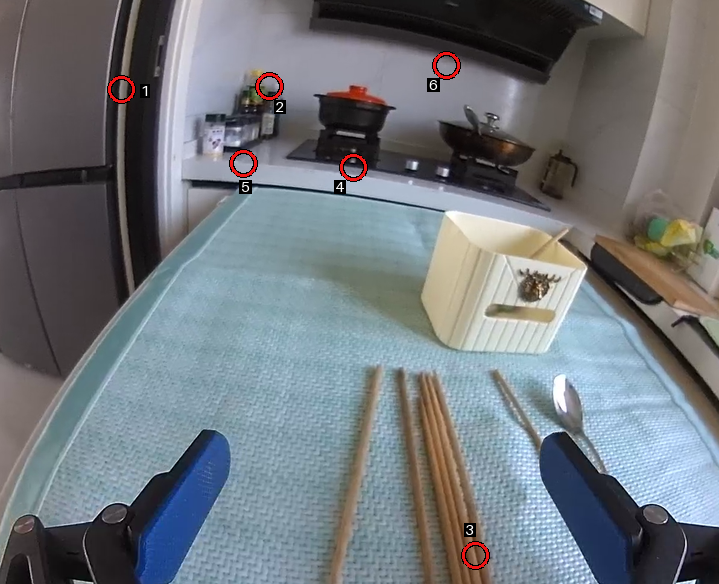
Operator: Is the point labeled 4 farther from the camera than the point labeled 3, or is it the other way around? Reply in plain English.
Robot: When the point labeled 4 and the point labeled 3 are compared by camera distance, the farther is the point labeled 4.
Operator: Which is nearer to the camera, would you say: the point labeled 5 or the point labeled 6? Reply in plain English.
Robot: Looking at the point labeled 5 and the point labeled 6, the camera sits closer to the point labeled 5.
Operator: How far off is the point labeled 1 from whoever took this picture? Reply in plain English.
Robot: The point labeled 1 appears at a camera distance of 642 millimeters.
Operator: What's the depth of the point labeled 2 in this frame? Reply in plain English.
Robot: The range from the camera to the point labeled 2 is 1177 millimeters.
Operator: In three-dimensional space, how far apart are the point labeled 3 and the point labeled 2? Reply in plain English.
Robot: The point labeled 2 lies at a distance from the point labeled 3 of about 1408 millimeters.
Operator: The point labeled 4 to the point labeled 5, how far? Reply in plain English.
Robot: The point labeled 5 lies at a distance from the point labeled 4 of about 277 millimeters.
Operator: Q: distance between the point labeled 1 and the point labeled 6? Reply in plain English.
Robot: The point labeled 1 and the point labeled 6 are 1088 millimeters apart.
